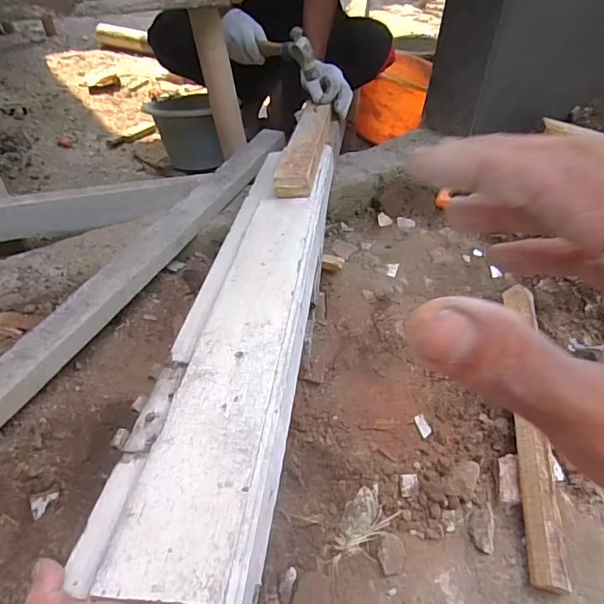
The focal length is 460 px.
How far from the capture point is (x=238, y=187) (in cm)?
92.3

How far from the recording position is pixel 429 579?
0.643 m

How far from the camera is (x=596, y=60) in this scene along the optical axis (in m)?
1.211

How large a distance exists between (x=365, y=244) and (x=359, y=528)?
1.811 ft

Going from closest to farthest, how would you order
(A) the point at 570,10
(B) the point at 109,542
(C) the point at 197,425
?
(B) the point at 109,542 → (C) the point at 197,425 → (A) the point at 570,10

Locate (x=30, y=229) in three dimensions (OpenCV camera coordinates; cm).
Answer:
(-49.5, -13.3, 84.7)

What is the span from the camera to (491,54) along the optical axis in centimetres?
96.0

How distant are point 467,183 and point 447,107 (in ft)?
3.524

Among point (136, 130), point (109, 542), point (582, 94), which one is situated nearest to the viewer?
point (109, 542)

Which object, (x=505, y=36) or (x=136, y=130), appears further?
(x=136, y=130)

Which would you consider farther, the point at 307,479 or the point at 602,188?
the point at 307,479

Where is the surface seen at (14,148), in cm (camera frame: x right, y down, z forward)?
(-79.1, -42.2, 127.5)

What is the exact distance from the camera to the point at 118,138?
55.27 inches

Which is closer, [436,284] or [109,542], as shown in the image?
[109,542]

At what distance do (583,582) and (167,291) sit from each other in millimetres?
755

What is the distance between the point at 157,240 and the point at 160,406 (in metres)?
0.396

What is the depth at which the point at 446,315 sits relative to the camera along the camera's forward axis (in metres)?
0.128

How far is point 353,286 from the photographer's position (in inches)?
34.39

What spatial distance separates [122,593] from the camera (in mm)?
307

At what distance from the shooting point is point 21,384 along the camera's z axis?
21.98 inches

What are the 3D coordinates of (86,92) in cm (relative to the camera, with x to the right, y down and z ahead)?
(-78.6, -76.5, 169.4)

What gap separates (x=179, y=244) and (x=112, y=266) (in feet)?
0.389

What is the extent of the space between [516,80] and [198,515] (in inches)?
46.07
